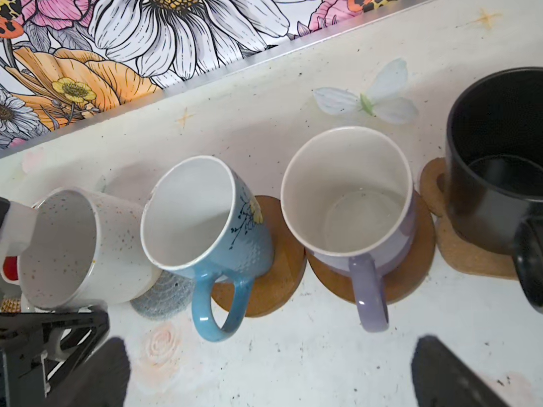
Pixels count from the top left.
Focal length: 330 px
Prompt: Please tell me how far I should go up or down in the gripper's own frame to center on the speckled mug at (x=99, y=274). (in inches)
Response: down: 3.7 inches

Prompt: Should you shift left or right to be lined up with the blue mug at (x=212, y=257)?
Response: left

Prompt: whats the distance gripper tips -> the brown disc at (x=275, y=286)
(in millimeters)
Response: around 212 millimeters

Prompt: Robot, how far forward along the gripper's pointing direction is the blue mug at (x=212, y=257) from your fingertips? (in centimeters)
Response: around 11.4 centimeters

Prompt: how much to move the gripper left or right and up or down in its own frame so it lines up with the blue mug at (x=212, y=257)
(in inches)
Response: left: 1.5 inches; down: 2.6 inches

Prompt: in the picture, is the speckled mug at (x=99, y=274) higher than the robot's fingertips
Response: yep

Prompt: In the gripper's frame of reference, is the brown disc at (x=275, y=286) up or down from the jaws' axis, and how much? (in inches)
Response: down: 5.5 inches

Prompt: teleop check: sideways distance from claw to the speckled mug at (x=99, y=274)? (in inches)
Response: left: 4.9 inches

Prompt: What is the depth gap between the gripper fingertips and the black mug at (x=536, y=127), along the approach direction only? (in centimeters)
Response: around 14.5 centimeters

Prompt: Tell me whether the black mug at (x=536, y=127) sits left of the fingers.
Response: nope

